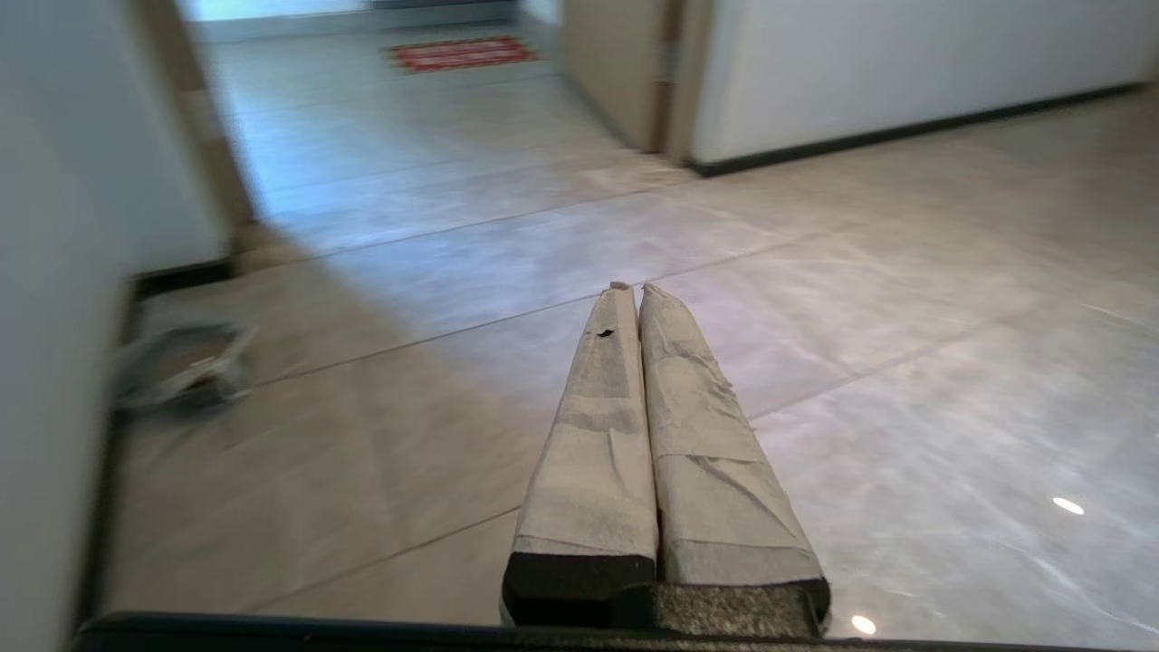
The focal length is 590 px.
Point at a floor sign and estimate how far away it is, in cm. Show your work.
Location: (463, 52)
Opposite edges: (392, 61), (530, 47)
Size in the image = √((530 − 392)² + (61 − 47)²) = 139 px
Actual size ≈ 60.7 cm
Depth = focal length × actual size / size in the image = 590 × 60.7 / 139 = 257.6 cm
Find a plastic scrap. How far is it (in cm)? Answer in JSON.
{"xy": [180, 368], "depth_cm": 92.9}
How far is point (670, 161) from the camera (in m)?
1.745
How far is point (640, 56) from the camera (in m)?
1.657
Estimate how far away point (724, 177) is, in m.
1.689
